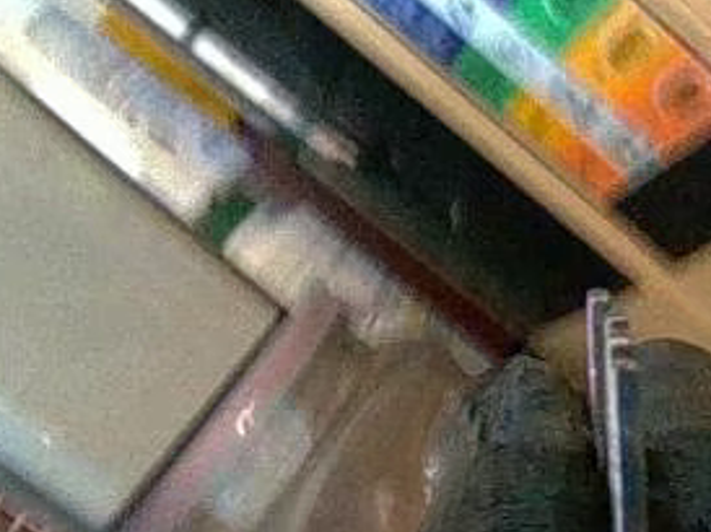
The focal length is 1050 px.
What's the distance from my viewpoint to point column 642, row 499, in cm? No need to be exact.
7 cm
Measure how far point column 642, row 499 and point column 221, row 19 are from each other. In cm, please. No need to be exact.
32 cm
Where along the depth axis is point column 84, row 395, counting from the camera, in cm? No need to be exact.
32 cm
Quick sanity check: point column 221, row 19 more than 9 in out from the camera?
Yep
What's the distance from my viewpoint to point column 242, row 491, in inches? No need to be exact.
12 in
